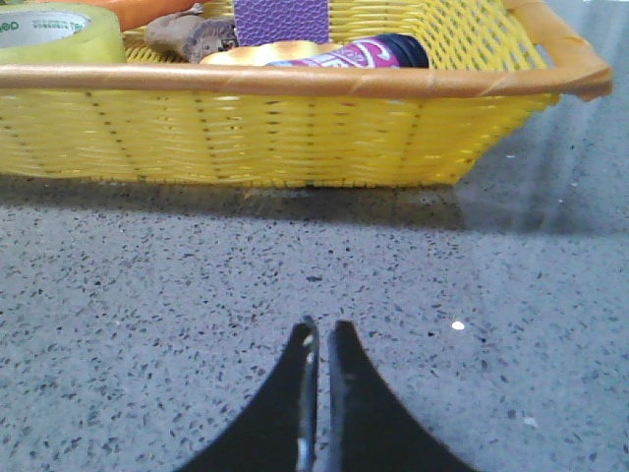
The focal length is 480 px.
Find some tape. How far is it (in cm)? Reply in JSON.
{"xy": [51, 31], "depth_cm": 30.8}
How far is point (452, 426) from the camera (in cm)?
14.4
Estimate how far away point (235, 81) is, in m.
0.165
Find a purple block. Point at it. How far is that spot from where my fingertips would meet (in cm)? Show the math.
Where the fingertips would meet: at (320, 356), depth ≈ 11.7 cm
Purple block: at (265, 22), depth ≈ 30.4 cm
Forward = object depth - fingertip depth = 30.4 - 11.7 = 18.7 cm
Right of the fingertips ≈ -3.4 cm
Down from the fingertips ≈ -16.0 cm
Distance = √(forward² + right² + down²) = √(18.7² + (-3.4)² + (-16.0)²) = 24.8 cm
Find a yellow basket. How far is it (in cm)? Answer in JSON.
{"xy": [142, 118], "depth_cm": 18.8}
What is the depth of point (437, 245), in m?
0.208
